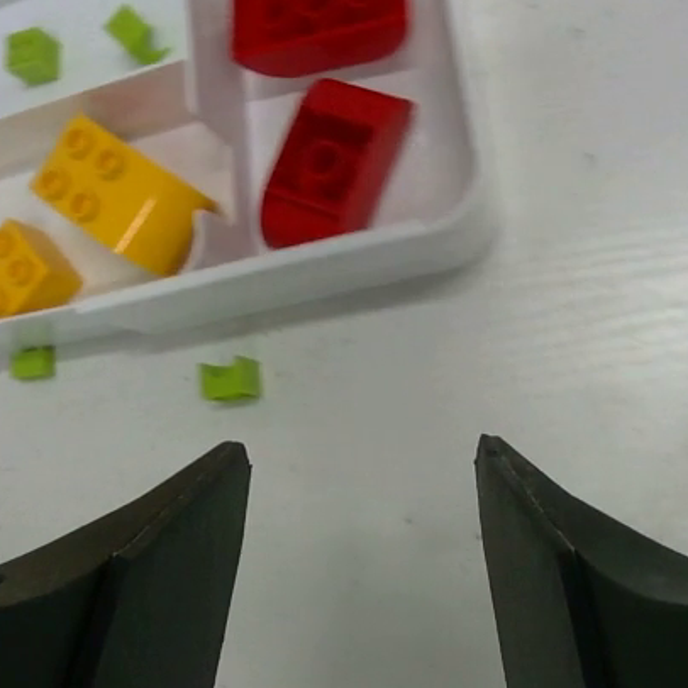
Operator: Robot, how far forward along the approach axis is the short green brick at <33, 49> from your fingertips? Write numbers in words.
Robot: Nineteen centimetres.
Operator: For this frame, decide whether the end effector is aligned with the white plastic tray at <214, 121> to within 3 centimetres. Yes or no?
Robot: No.
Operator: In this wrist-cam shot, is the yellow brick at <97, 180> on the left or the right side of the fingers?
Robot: Left.
